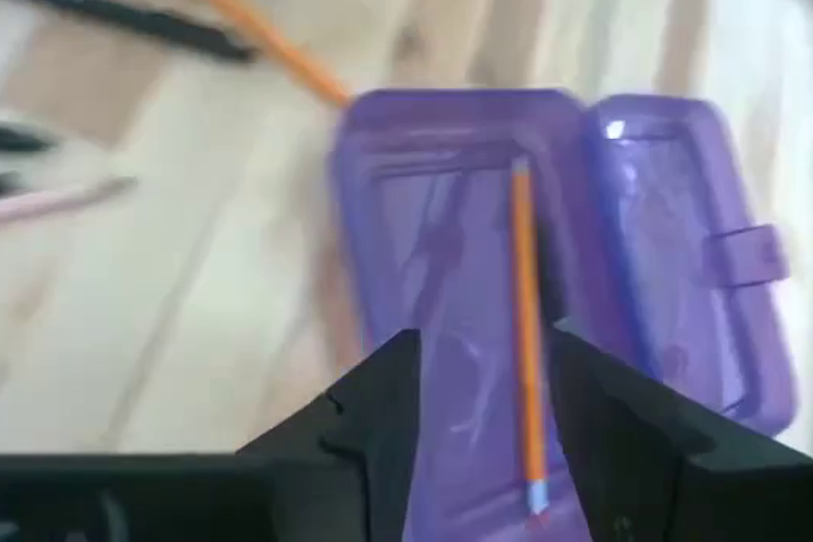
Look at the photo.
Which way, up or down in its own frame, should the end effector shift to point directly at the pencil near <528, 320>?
down
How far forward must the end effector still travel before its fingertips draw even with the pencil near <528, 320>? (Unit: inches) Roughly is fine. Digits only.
6
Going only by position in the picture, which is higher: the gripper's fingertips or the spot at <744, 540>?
The gripper's fingertips
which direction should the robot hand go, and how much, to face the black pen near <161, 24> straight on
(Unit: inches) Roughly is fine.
left by 5, then up by 3
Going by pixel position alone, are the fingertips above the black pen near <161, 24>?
Nope
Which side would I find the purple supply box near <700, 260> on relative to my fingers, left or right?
right
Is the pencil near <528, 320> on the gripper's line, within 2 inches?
Nope
